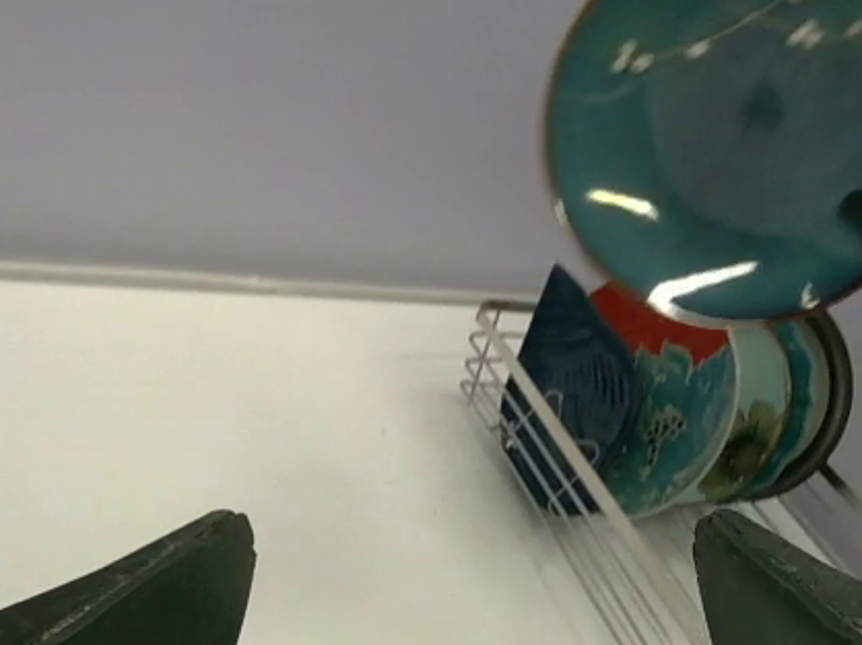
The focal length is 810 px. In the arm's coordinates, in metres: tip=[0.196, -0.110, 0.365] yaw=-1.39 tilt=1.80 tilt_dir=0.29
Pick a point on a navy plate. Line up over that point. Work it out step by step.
Navy plate: pixel (753, 71)
Where the gripper would land: below the picture
Error right in the picture ≈ 0.124 m
Error up in the picture ≈ 0.342 m
Picture right, in the arm's axes = (cos(yaw), sin(yaw)) = (cos(-1.39), sin(-1.39)) = (0.180, -0.984)
Picture up, in the arm's axes = (-sin(yaw), cos(yaw)) = (0.984, 0.180)
Move = error right × picture right + error up × picture up = 0.124 × (0.180, -0.984) + 0.342 × (0.984, 0.180) = (0.359, -0.060) m
Target = tip + move = (0.196, -0.110) + (0.359, -0.060) = (0.555, -0.170) m
Distance to move = √(0.359² + (-0.060)²) = 0.364 m
Lined up before the move (within 0.02 m)? 0.364 ≥ 0.02, so no
